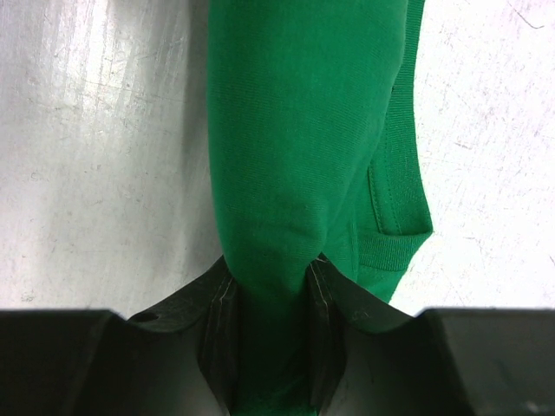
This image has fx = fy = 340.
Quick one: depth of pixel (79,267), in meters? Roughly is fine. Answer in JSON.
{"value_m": 0.15}

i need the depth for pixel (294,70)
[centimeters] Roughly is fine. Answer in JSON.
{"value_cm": 10}

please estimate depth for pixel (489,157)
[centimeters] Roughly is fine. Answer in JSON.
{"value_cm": 18}

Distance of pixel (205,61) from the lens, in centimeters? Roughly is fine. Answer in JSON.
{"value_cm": 14}

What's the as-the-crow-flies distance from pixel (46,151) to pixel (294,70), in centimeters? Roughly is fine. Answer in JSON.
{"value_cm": 11}

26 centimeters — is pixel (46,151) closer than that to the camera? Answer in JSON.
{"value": true}

